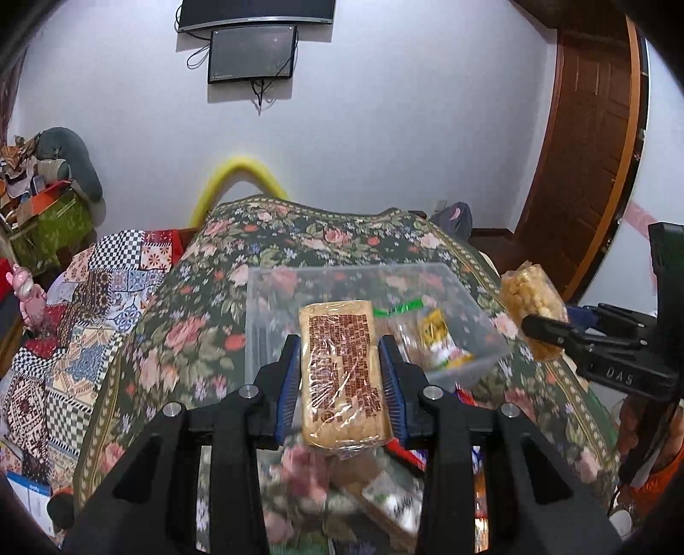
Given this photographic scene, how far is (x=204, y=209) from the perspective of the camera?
125.7cm

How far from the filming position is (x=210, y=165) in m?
1.129

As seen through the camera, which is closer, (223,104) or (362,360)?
(362,360)

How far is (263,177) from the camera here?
4.115 feet

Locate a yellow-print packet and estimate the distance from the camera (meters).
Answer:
(440, 337), 0.285 meters

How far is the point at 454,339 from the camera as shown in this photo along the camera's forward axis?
12.20 inches

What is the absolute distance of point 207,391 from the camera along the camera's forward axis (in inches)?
8.87

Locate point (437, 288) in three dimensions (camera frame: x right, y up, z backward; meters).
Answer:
(0.130, -0.018, -0.343)

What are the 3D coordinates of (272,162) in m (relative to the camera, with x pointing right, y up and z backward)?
(-0.359, 0.581, -1.231)

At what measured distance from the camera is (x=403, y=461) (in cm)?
19.5

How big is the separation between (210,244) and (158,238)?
402mm

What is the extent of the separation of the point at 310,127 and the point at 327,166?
0.241 m

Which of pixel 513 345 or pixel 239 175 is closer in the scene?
pixel 513 345

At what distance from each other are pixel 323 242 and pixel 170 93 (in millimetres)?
1169

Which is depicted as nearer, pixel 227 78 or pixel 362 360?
pixel 362 360

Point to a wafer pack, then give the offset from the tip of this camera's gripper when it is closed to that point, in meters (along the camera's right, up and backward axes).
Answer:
(340,371), offset (-0.001, -0.006, 0.024)

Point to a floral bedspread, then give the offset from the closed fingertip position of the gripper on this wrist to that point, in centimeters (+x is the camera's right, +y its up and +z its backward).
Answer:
(325, 239), offset (-3.7, 11.2, -42.3)

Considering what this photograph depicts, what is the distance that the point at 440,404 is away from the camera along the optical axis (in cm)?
7.1

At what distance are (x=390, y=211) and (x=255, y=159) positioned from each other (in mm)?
860

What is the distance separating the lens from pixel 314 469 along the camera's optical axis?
0.187 m

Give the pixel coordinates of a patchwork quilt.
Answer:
(85,307)
